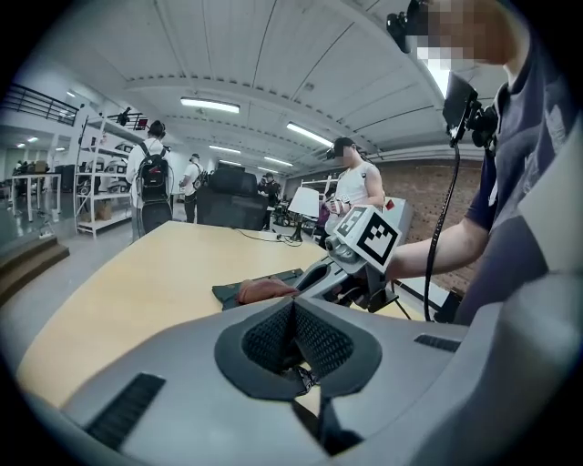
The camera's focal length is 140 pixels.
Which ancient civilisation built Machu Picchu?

The Inca

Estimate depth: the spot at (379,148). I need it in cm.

285cm, roughly.

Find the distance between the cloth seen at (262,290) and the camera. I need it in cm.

It's roughly 20cm from the lens.

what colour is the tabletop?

It's a light yellowish wood colour.

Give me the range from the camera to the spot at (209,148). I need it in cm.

It's roughly 448cm from the lens.

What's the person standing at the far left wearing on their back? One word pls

Backpack

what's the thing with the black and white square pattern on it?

It's a fiducial marker, mounted on a handheld device.

